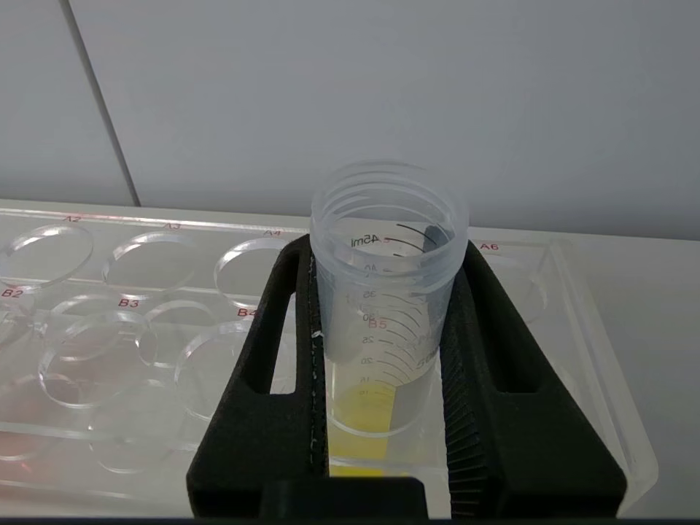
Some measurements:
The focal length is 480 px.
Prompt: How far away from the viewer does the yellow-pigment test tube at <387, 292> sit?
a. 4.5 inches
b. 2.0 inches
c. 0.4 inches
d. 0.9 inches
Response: a. 4.5 inches

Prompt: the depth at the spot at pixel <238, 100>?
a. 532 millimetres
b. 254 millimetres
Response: b. 254 millimetres

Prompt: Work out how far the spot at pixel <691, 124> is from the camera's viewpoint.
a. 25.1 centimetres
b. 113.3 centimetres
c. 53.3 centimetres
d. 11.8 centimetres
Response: a. 25.1 centimetres

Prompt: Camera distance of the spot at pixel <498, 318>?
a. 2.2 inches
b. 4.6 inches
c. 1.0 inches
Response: b. 4.6 inches

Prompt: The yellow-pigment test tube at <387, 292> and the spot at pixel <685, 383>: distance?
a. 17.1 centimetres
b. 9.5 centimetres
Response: a. 17.1 centimetres

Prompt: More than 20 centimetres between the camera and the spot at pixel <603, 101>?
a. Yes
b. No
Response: a. Yes

